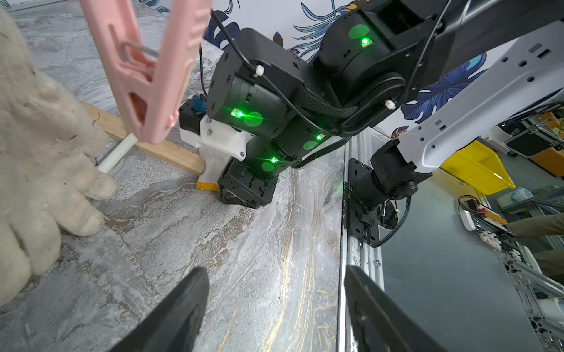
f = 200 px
Prompt: Left of the end effector or right of it, where's the glove seen at (59, 177)?
Response: Left

Prompt: How much more forward travel do the fingers need to be level with the glove seen at (59, 177)?
Response: 9.6 cm

